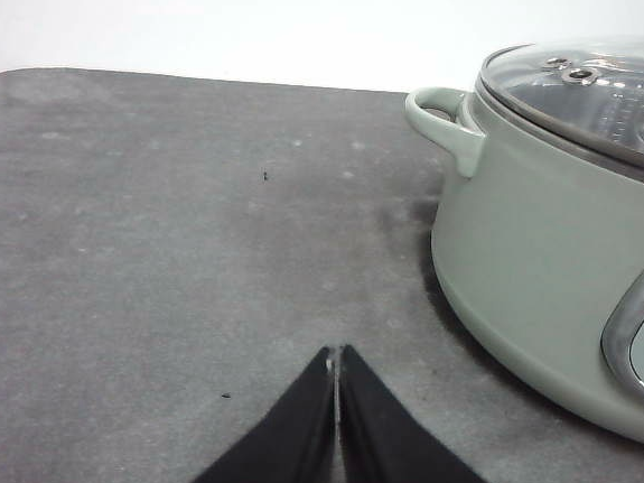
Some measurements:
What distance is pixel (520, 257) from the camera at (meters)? 0.231 m from the camera.
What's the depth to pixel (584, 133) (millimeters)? I'd say 199 mm.
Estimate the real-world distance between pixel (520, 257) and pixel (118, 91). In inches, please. Close to 22.0 in.
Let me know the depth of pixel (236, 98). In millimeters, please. Close to 651 mm.
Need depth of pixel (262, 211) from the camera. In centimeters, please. Looks like 41.7 cm.
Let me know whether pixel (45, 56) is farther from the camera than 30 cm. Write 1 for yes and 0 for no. 1
